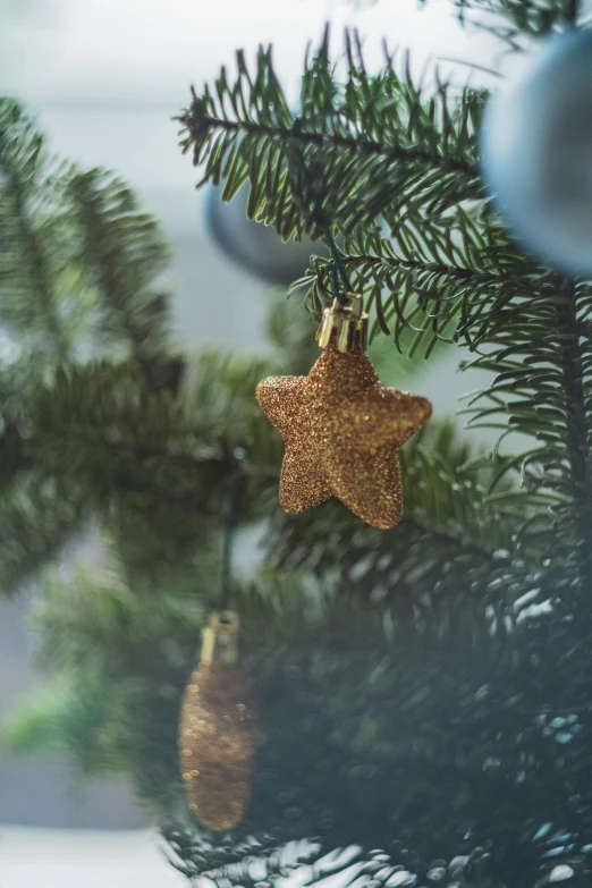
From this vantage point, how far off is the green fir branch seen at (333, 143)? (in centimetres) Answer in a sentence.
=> Seen from the camera, the green fir branch seen at (333, 143) lies at a depth of 29.9 cm.
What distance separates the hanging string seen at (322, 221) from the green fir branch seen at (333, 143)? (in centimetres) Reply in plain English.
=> Straight-line distance, the hanging string seen at (322, 221) to the green fir branch seen at (333, 143): 2.3 cm.
